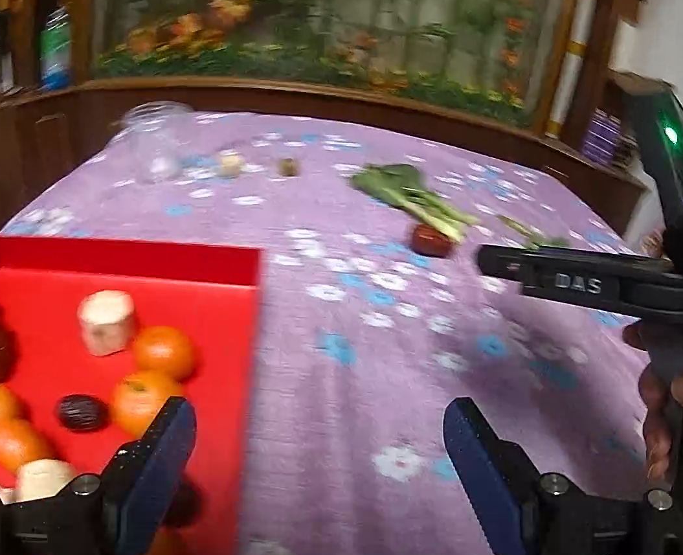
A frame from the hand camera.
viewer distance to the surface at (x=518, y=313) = 13.3 inches
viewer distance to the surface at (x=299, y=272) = 12.9 inches
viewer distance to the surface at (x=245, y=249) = 9.9 inches
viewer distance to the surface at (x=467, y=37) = 50.6 inches
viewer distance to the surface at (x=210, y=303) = 10.1 inches
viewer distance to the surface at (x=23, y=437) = 5.0 inches
